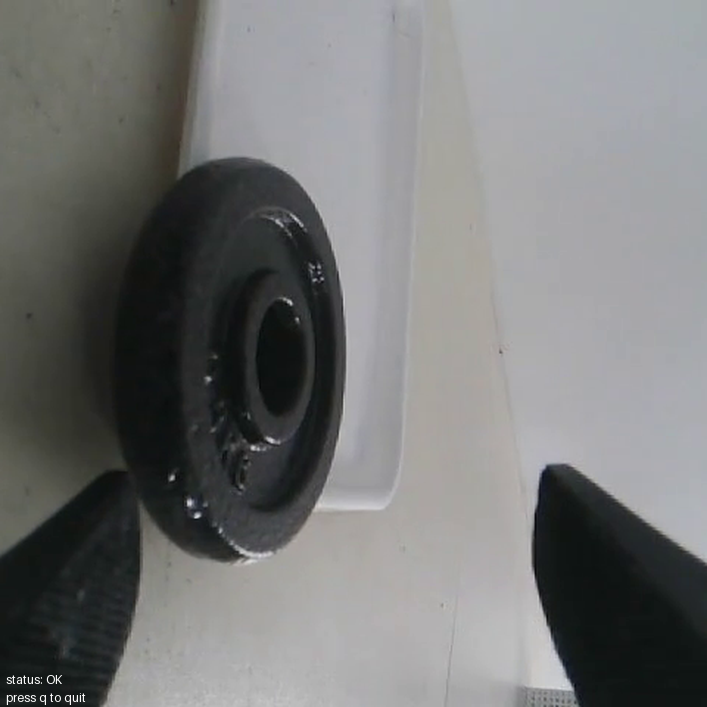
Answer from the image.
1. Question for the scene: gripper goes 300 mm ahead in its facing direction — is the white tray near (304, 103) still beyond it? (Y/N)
N
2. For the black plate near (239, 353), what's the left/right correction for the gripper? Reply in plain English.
The lateral shift required before the jaws line up with the black plate near (239, 353) is 21 mm to the left.
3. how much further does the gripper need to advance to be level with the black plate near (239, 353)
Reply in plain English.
Along the gripper's pointing direction, the black plate near (239, 353) lies ahead of the fingertips by 36 mm.
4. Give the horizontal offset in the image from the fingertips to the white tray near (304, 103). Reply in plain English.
Compared with the fingertips, the white tray near (304, 103) sits off to the side by 11 mm to the left.
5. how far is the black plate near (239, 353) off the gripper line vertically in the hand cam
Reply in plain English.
Aligning the fingers with the black plate near (239, 353), as seen in the wrist camera, takes a vertical move of 13 mm up.
